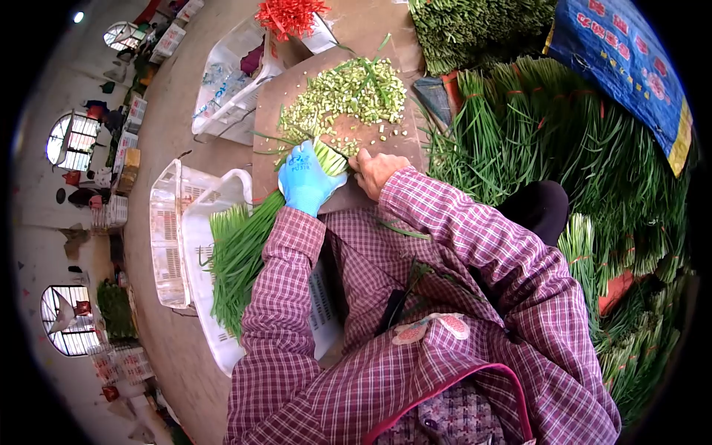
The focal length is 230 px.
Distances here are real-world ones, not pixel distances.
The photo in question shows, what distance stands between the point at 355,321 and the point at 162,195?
4.373 ft

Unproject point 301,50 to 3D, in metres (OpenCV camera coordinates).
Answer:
(-0.283, -0.830, 0.878)

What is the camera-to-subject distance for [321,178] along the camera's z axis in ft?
1.173

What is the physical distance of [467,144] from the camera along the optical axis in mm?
658

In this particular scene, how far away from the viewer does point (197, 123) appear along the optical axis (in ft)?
2.475

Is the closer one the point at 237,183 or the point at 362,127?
the point at 362,127

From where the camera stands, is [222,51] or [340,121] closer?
[340,121]

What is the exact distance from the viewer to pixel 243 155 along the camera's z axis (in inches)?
41.41

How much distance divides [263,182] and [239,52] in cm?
111.3

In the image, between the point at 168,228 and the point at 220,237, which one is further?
the point at 168,228

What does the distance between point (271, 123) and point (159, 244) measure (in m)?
1.000

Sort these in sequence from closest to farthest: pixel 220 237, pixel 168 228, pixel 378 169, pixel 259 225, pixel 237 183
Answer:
1. pixel 378 169
2. pixel 259 225
3. pixel 237 183
4. pixel 220 237
5. pixel 168 228

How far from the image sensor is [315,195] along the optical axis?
1.149 ft

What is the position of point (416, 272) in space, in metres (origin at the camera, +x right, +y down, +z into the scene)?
(0.126, 0.121, 0.476)

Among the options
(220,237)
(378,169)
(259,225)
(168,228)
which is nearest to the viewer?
(378,169)

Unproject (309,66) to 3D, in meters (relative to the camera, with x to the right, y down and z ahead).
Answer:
(-0.129, -0.398, 0.497)

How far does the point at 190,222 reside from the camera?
31.75 inches

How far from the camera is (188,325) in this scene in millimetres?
1365

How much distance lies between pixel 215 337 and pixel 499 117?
131.7 cm

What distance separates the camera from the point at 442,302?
0.403m

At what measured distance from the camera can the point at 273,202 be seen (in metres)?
0.402

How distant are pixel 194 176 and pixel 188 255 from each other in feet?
1.322

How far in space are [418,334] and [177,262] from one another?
1347 millimetres
